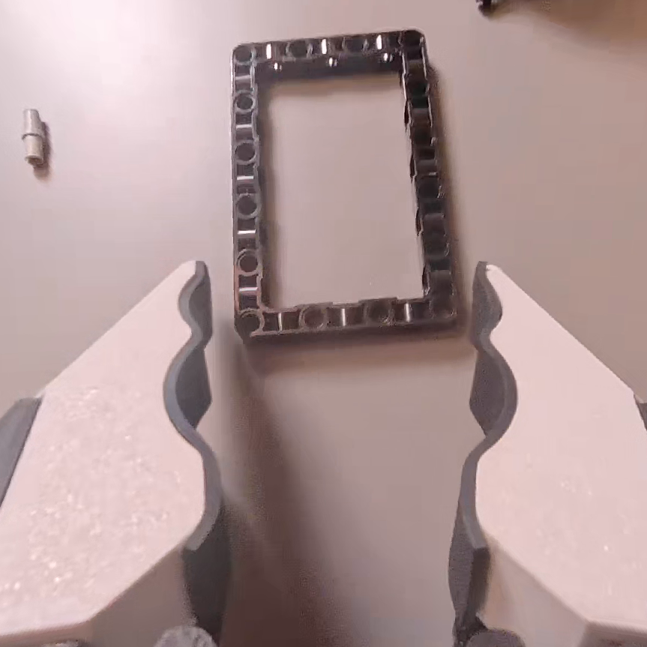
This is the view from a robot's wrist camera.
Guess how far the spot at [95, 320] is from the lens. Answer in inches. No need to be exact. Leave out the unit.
6

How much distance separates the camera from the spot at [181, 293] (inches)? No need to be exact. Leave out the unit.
5

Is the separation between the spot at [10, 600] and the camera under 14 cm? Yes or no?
yes

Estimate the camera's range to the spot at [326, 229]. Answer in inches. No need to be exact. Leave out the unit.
7

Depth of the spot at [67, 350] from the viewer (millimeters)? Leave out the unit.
161

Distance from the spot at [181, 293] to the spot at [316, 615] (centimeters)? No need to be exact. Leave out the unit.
8

